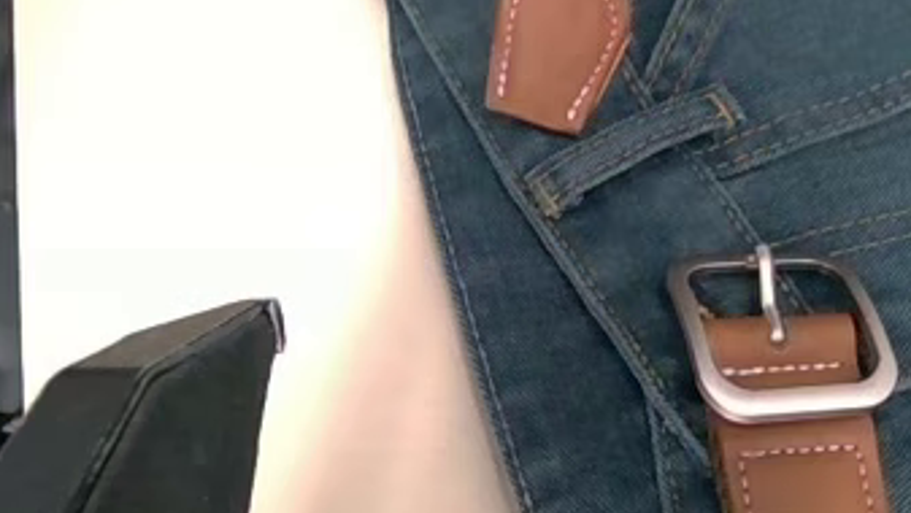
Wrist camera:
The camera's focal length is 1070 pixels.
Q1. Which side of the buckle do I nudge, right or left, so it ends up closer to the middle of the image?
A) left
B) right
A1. B)

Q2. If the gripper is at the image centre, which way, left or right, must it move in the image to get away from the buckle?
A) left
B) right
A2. A)

